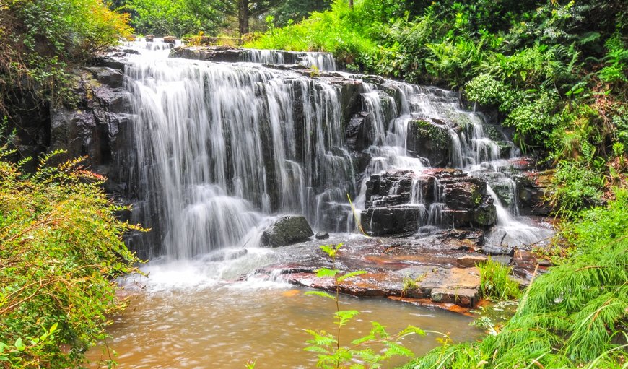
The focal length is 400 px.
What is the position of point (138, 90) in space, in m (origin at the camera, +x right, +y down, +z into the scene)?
(-4.21, -2.26, 9.67)

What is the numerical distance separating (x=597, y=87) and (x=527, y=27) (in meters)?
3.79

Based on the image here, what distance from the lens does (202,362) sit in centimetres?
415

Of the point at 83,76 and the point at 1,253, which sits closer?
the point at 1,253

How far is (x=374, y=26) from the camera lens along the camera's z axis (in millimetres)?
18203

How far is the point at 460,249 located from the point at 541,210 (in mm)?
3542

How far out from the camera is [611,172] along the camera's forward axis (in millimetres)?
9641

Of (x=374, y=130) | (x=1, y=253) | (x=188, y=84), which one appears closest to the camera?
(x=1, y=253)

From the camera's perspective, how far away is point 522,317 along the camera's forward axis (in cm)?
318

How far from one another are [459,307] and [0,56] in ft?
30.2

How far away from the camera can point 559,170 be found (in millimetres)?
10766

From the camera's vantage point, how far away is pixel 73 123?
322 inches

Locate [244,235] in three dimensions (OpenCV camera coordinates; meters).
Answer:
(-1.68, 1.23, 9.68)

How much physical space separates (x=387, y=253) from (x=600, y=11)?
444 inches

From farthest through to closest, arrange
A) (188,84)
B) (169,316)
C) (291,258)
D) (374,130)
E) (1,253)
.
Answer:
(374,130), (188,84), (291,258), (169,316), (1,253)

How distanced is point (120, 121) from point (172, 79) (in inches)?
81.6

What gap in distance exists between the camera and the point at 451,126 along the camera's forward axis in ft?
41.0

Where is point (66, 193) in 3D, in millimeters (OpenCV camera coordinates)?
(-3020, 114, 4895)

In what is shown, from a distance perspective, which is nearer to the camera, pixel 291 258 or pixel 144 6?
pixel 291 258

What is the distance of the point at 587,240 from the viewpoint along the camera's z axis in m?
5.66

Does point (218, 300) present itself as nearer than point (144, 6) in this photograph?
Yes

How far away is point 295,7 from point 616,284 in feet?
88.0

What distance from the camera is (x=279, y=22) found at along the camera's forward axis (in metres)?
27.3
